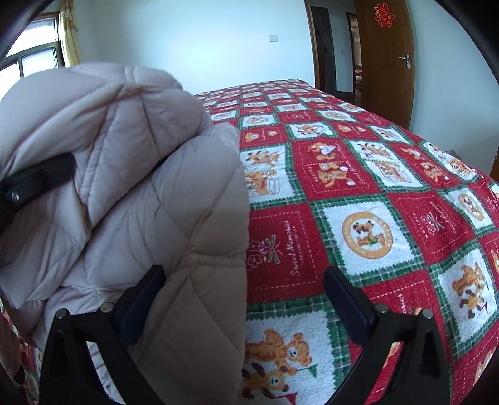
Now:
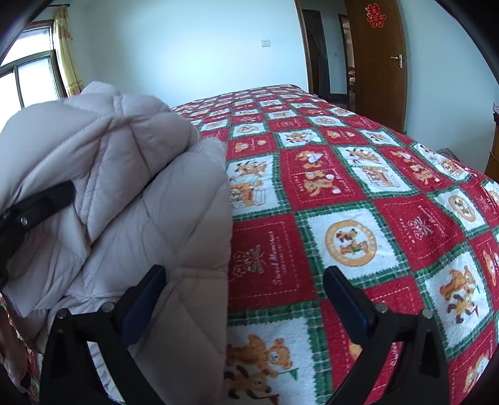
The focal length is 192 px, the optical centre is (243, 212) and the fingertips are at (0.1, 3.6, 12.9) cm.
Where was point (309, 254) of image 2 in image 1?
[327, 245]
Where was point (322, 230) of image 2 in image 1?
[339, 221]
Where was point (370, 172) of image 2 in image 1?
[382, 166]
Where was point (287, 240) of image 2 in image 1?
[304, 230]
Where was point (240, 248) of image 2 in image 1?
[254, 237]
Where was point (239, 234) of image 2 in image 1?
[253, 223]
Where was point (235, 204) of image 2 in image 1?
[248, 193]
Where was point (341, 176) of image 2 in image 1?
[355, 169]
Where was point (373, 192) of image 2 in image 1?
[386, 186]
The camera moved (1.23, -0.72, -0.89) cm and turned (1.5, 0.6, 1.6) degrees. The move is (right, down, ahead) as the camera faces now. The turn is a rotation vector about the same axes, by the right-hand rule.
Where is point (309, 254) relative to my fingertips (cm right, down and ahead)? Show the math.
Same point in image 1: (327, 245)
Lens distortion: too large to triangulate
Depth: about 15.9 cm
Right of the camera: about 5.8 cm
Down from the camera: about 3.7 cm
From the fingertips = (right, down, depth) - fingertips = (5.8, 3.7, 15.9) - (0.1, 3.6, 12.9) = (5.7, 0.1, 3.0) cm
Between the fingers? no
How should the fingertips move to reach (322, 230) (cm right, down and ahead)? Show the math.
Same point in image 1: (339, 221)
Lens distortion: too large to triangulate
Depth: about 17.4 cm
Right of the camera: about 7.6 cm
Down from the camera: about 1.7 cm
From the fingertips = (right, down, depth) - fingertips = (7.6, 1.7, 17.4) - (0.1, 3.6, 12.9) = (7.5, -1.9, 4.5) cm
Between the fingers? no
